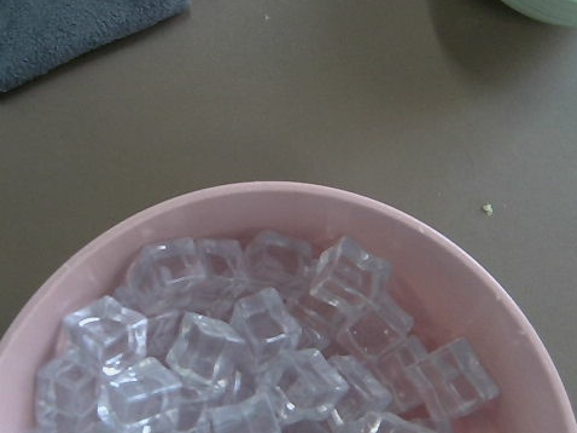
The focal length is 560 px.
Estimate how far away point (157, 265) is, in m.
0.217
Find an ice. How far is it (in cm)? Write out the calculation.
Pixel: (450, 377)
Opposite edges: (423, 400), (480, 364)
Size in the image = √((480 - 423)² + (400 - 364)²) = 67 px
Physical size ≈ 2.7 cm
Depth = focal length × physical size / size in the image = 560 × 2.7 / 67 = 22.6 cm
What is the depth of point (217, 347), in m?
0.222
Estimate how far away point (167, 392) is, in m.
0.216
